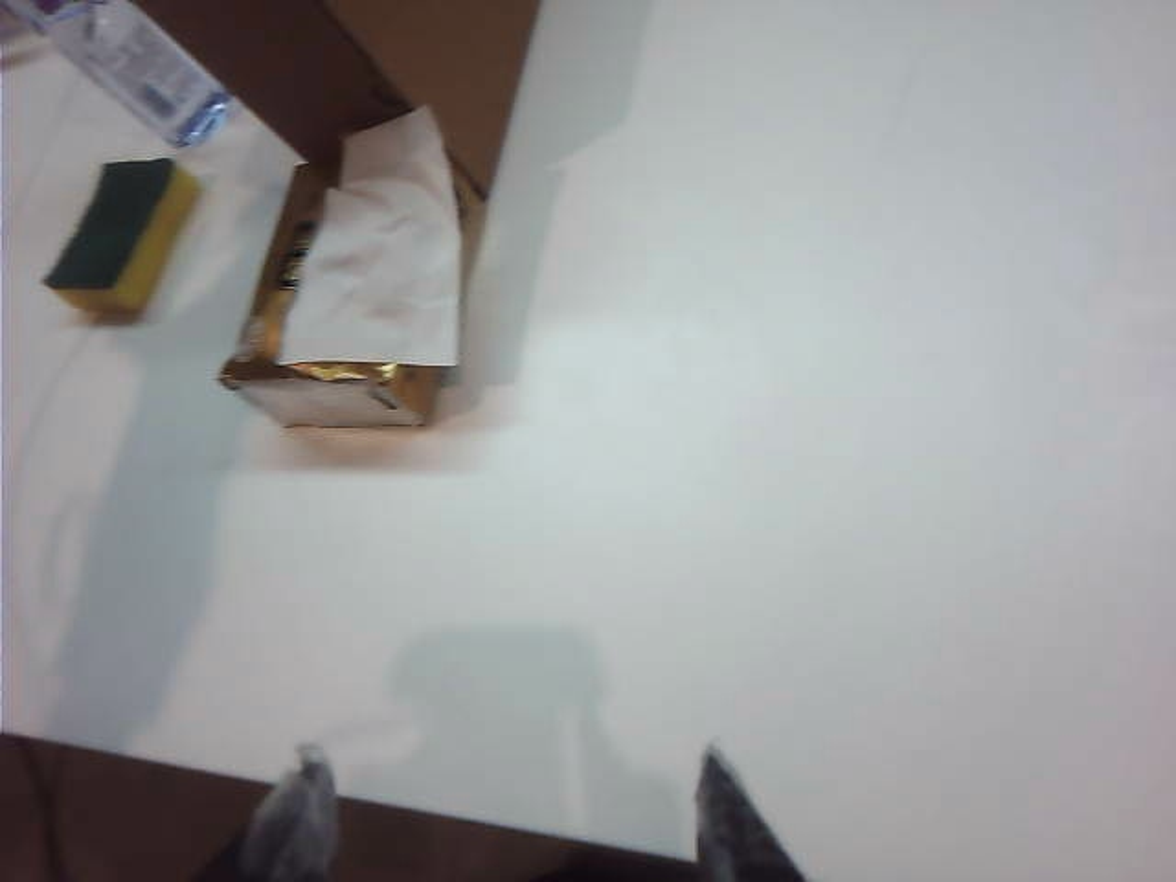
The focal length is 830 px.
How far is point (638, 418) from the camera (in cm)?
39.1
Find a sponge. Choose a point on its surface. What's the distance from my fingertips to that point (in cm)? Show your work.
Where the fingertips would meet: at (520, 763), depth: about 9.6 cm
Sponge: at (113, 261), depth: about 55.3 cm
Forward = object depth - fingertip depth = 55.3 - 9.6 = 45.7 cm
Right of the fingertips: about -31.1 cm
Down from the fingertips: about -15.3 cm
Total distance = sqrt(forward^2 + right^2 + down^2) = sqrt(45.7^2 + (-31.1)^2 + (-15.3)^2) = 57.4 cm
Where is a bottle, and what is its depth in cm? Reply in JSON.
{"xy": [107, 37], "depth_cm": 53.7}
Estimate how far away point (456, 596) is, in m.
0.391
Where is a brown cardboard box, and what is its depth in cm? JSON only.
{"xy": [316, 65], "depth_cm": 39.8}
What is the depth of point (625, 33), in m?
0.491
